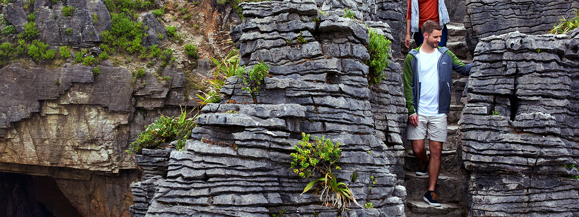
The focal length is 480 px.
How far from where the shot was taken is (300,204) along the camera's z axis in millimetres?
5522

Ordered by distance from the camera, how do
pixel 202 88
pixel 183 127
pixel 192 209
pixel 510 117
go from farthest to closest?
1. pixel 202 88
2. pixel 183 127
3. pixel 510 117
4. pixel 192 209

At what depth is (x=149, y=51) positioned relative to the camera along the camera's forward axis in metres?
15.1

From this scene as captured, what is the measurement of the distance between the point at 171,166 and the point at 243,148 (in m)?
0.97

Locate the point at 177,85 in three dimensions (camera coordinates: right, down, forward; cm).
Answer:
(-357, -72, 1495)

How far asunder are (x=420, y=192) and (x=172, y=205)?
12.3ft

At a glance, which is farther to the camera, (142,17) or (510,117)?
(142,17)

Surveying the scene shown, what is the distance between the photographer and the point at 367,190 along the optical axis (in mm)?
5692

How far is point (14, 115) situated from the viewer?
1481 cm

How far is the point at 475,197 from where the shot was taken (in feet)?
20.9

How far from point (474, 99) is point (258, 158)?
310 centimetres

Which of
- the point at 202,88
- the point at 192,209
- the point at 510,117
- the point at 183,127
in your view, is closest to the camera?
the point at 192,209

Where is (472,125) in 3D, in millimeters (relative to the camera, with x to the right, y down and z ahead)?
(2414, 230, 6530)

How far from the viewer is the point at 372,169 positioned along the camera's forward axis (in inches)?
228

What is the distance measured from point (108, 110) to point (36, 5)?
14.1 ft

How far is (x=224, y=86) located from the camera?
19.6 feet

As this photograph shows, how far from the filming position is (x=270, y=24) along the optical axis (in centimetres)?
607

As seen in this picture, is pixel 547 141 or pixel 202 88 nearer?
pixel 547 141

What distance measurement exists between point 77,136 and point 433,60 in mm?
12059

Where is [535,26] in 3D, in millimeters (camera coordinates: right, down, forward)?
(3948, -1317, 8107)

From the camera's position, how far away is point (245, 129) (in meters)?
5.61

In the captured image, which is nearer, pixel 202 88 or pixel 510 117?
pixel 510 117

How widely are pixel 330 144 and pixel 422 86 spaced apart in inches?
80.2
